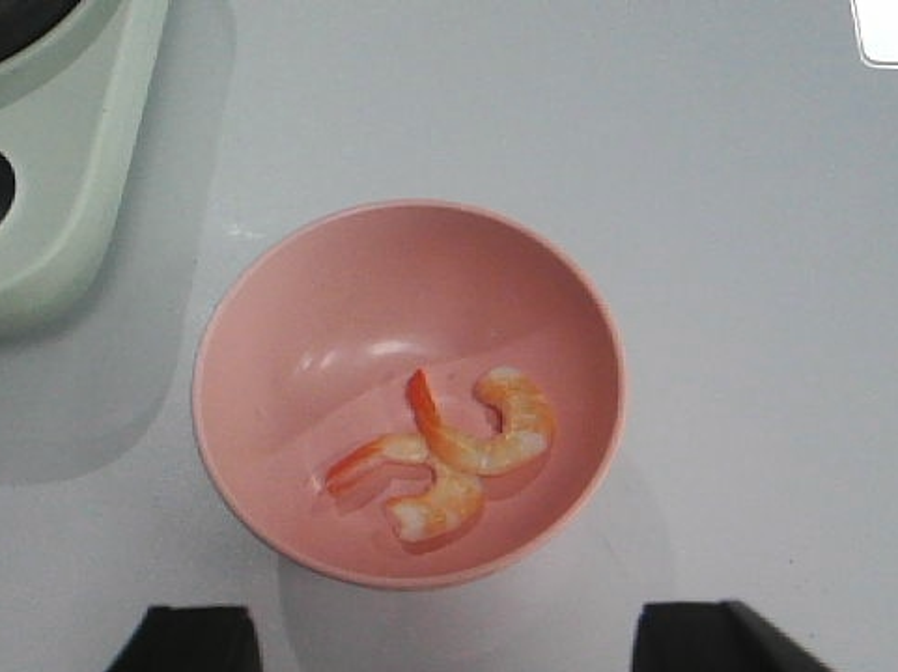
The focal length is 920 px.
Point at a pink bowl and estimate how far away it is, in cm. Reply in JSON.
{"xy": [383, 290], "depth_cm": 33.0}
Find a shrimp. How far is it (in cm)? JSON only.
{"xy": [508, 391], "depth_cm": 32.6}
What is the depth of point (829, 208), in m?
0.380
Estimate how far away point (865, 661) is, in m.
0.302
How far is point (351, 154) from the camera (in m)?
0.400
